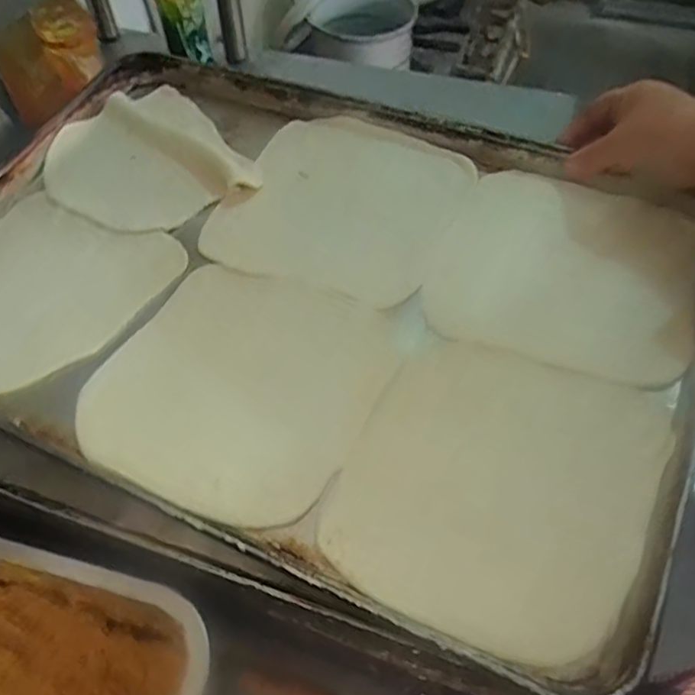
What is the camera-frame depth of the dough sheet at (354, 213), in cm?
51.9
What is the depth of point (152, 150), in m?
0.542
